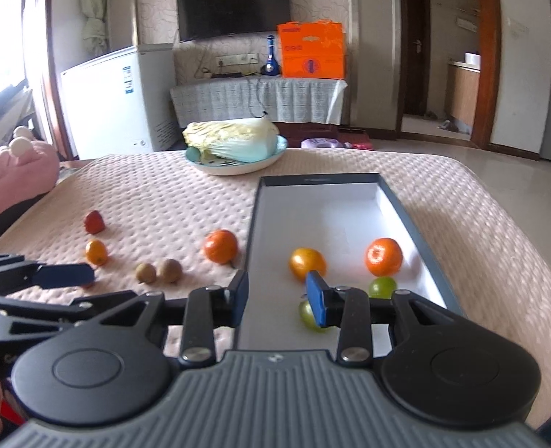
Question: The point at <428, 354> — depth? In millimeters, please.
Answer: 52 mm

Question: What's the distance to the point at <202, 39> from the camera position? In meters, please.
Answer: 1.798 m

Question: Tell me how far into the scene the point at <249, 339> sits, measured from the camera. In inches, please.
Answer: 8.4 in

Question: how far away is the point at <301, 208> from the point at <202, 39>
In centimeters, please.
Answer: 216.4 cm

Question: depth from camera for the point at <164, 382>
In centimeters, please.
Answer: 4.6 cm

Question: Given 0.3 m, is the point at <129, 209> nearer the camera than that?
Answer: No

